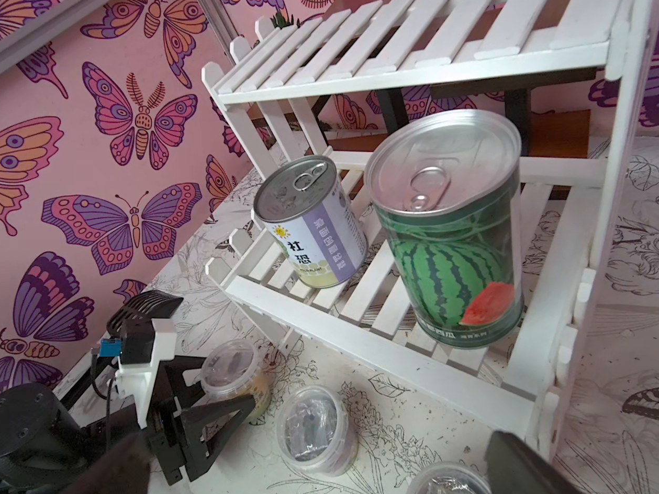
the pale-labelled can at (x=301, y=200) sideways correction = 0.6 in left
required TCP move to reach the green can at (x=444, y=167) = 2.4 in right, 1.8 in up and 4.4 in forward
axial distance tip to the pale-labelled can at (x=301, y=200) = 7.9 in
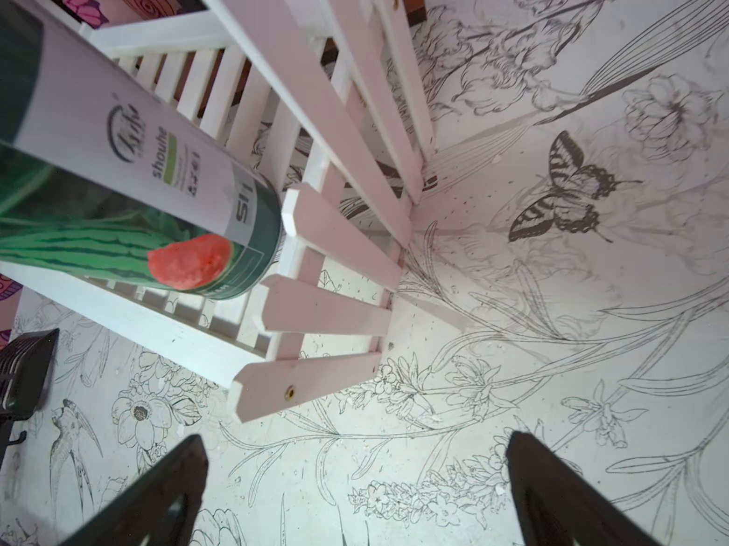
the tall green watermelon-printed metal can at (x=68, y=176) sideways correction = 3.1 in left
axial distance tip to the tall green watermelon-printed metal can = 1.0 in
